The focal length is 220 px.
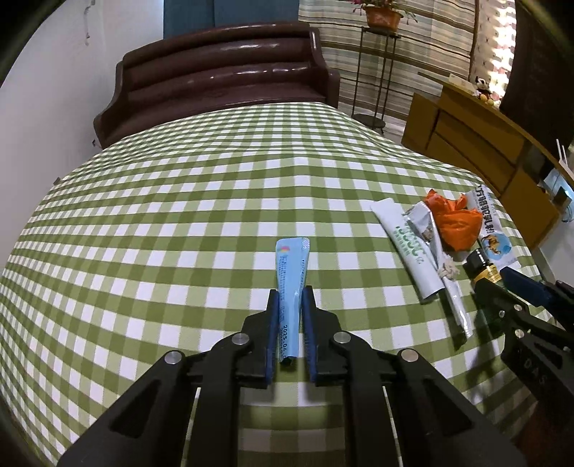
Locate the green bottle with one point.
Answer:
(481, 268)

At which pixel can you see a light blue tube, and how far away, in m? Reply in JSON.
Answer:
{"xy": [291, 283], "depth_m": 0.127}

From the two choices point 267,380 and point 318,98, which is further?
point 318,98

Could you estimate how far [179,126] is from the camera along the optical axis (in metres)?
0.372

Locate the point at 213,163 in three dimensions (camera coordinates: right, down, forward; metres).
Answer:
(-0.086, -0.085, 0.226)

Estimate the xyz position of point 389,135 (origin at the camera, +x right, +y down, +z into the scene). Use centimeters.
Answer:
(86.8, -91.3, 163.2)

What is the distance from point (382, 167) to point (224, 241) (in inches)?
7.45

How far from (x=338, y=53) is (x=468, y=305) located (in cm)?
217.6

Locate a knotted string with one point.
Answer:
(450, 267)

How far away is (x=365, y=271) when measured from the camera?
5.62 inches

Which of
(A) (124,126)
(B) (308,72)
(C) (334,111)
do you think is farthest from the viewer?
(B) (308,72)

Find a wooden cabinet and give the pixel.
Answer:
(476, 144)

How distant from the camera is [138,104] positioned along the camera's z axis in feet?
4.151

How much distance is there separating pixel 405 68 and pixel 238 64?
1385 millimetres

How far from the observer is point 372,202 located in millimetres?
188

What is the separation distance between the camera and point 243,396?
0.302ft

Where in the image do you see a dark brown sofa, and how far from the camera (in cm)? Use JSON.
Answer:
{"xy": [223, 75], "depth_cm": 134.3}

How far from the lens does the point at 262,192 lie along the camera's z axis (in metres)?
0.192

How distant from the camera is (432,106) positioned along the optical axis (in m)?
1.054

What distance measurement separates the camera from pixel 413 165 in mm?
236

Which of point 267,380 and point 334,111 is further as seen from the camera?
point 334,111

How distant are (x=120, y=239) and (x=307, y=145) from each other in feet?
0.833
